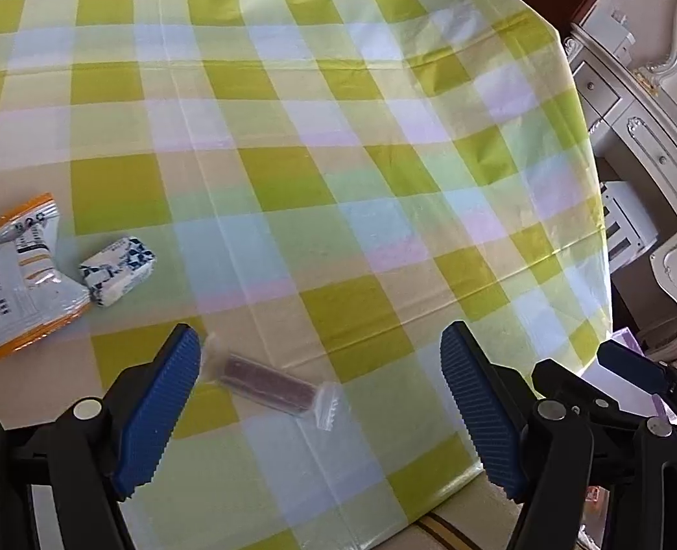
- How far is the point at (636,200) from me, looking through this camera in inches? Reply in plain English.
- Roughly 44.3 inches.
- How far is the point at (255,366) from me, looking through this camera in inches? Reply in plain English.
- Roughly 7.0 inches.
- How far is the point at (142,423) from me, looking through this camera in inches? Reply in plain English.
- Roughly 3.0 inches.
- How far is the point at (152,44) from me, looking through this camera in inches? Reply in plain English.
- Roughly 10.7 inches.
